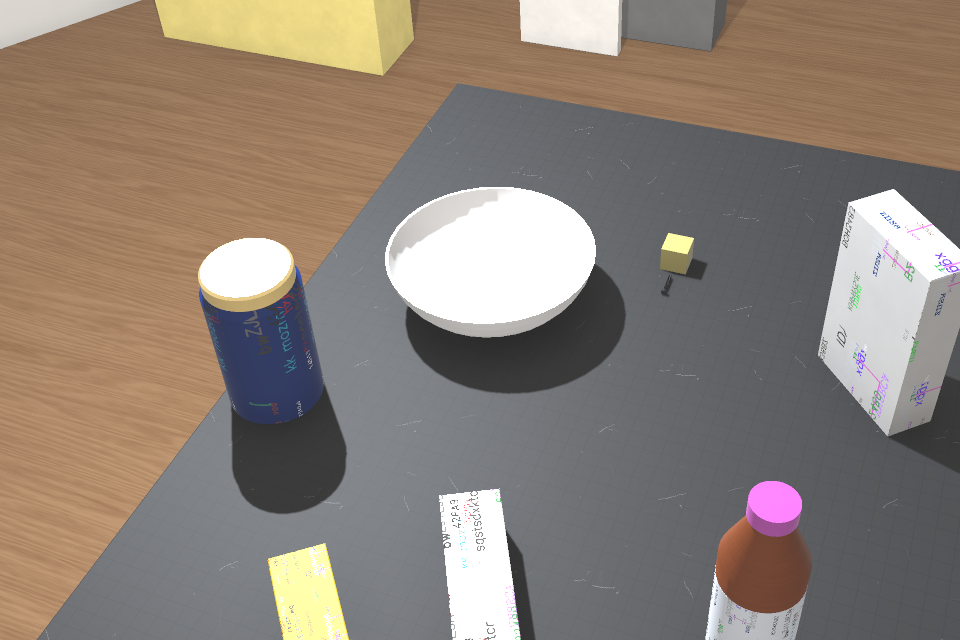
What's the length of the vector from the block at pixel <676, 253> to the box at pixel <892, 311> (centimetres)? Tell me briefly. 24.1cm or so.
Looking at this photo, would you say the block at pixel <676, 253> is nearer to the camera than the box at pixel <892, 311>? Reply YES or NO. NO.
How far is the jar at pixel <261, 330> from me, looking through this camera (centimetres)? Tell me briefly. About 89.2cm.
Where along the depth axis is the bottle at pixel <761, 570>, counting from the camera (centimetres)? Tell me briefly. 67.9cm from the camera.
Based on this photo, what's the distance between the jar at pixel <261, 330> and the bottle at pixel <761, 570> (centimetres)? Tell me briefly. Approximately 41.6cm.
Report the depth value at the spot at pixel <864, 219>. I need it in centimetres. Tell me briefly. Somewhere near 86.6cm.
